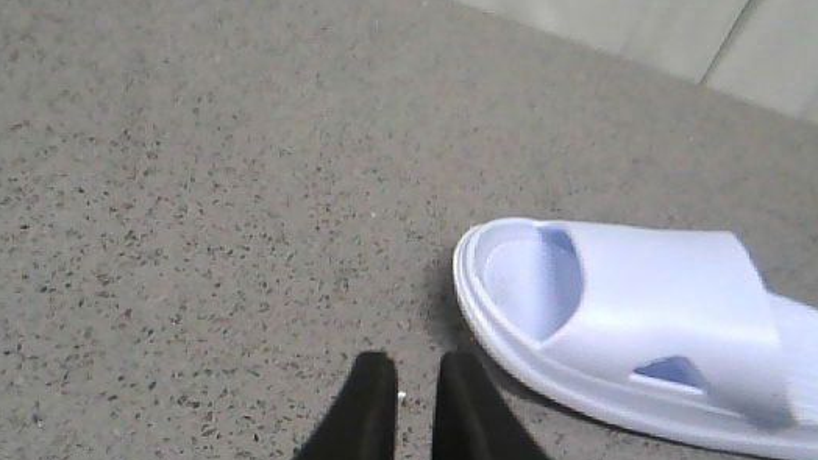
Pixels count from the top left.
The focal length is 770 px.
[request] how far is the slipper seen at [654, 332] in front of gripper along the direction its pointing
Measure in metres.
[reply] about 0.159 metres
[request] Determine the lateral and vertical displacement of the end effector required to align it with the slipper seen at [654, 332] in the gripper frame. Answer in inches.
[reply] right by 3.6 inches and down by 3.3 inches
